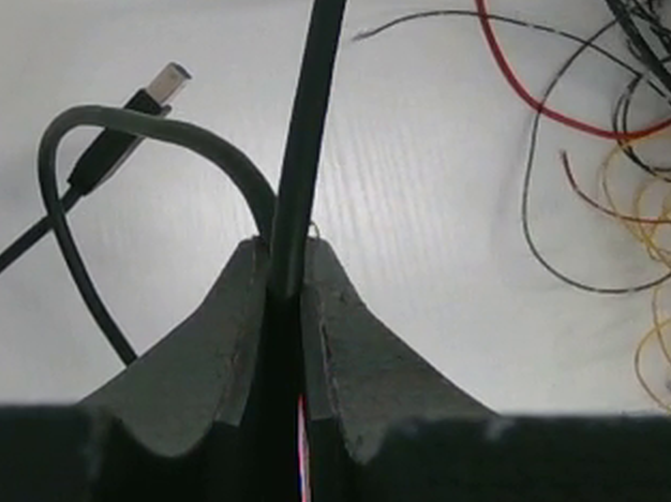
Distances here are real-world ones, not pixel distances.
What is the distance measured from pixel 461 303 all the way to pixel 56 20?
224 mm

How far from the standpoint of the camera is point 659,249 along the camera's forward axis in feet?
1.395

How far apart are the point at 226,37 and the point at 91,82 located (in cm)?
6.3

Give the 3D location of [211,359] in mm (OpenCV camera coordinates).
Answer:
(-14, 12, 91)

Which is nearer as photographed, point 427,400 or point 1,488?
point 1,488

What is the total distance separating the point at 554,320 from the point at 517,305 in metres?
0.020

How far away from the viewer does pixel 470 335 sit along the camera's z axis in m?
0.402

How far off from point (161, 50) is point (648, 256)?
0.256 metres

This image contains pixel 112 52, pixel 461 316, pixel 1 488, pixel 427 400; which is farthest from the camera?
pixel 461 316

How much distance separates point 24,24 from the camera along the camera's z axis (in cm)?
34.5

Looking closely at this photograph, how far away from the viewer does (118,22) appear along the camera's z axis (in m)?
0.356

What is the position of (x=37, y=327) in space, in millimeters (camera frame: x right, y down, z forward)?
(-128, 32, 351)

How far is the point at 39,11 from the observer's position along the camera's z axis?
1.138 ft

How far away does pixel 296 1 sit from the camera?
376 millimetres

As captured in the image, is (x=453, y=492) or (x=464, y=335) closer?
(x=453, y=492)

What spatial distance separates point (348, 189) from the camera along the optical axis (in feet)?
1.262

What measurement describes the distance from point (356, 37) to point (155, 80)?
3.76 inches

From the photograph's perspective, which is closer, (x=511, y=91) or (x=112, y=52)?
(x=112, y=52)

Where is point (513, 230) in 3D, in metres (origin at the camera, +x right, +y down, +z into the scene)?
(0.082, -0.010, 0.406)

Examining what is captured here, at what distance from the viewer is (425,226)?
39.5 centimetres

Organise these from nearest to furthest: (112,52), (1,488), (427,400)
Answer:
(1,488) → (427,400) → (112,52)

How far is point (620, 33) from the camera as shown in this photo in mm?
417
